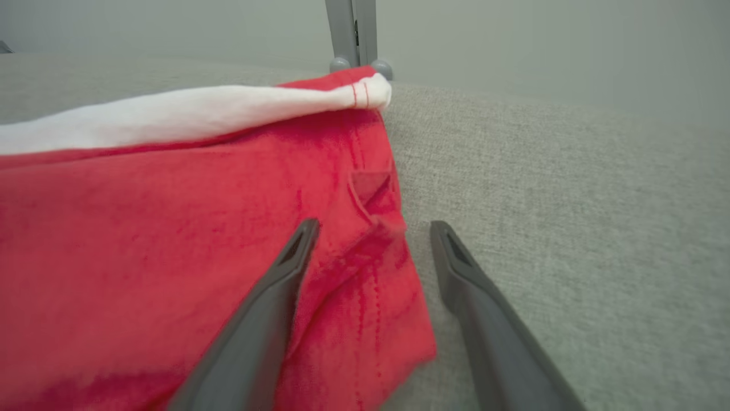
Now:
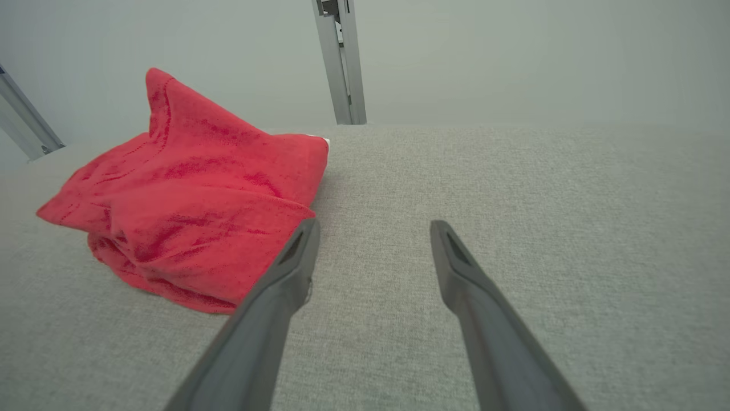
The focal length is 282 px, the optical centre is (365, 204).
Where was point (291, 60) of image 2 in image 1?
out of view
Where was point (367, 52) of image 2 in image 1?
out of view
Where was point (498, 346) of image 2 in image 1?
on the gripper
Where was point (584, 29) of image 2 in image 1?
out of view
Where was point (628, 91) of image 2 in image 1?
out of view
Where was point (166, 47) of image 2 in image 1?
out of view
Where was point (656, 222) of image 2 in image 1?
out of view
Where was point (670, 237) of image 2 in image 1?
out of view
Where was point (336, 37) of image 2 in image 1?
out of view
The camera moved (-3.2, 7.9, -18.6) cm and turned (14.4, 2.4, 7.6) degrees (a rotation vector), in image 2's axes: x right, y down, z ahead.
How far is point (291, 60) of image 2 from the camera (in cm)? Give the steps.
Match in image 1: out of view, so can't triangulate
Depth ≈ 61.5 cm
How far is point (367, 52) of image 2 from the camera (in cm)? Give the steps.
Match in image 1: out of view, so can't triangulate
Depth ≈ 58.2 cm
